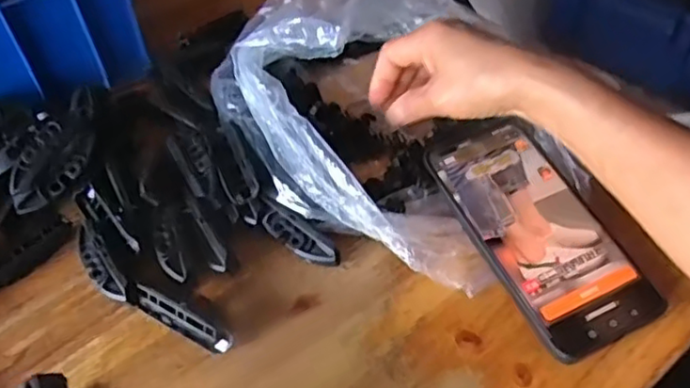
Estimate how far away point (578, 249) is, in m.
0.40
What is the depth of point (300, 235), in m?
0.40
